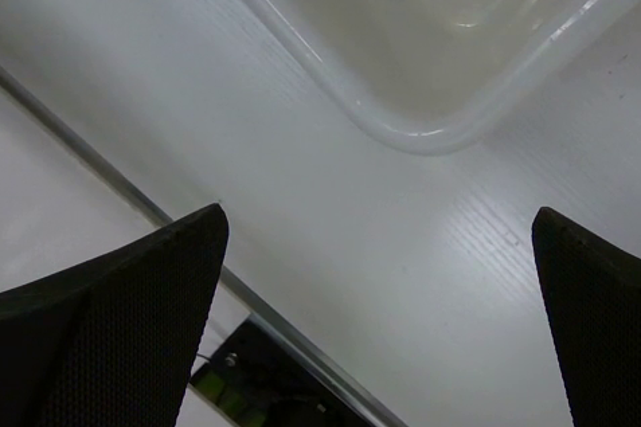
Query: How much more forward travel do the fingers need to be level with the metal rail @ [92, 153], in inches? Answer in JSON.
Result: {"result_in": 7.8}
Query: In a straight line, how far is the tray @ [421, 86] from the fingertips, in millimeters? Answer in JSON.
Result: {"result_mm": 117}
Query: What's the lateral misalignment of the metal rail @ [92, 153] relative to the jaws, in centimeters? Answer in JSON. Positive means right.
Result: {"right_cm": -25.5}
